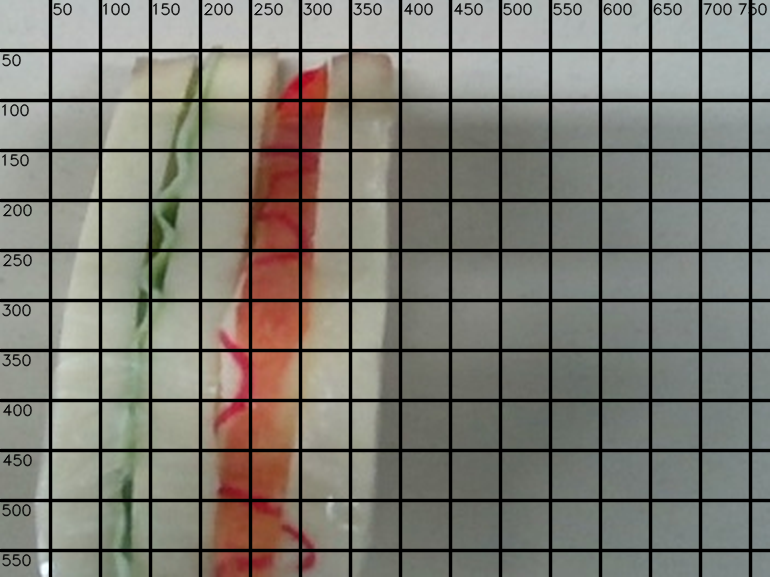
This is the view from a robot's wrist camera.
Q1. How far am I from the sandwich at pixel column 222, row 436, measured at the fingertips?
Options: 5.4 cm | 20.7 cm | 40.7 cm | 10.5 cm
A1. 5.4 cm

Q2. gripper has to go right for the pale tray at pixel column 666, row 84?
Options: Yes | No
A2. Yes

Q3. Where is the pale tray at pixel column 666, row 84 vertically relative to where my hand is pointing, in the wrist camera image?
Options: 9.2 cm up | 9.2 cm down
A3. 9.2 cm up

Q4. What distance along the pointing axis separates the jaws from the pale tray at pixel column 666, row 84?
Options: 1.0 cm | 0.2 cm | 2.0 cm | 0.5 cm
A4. 2.0 cm

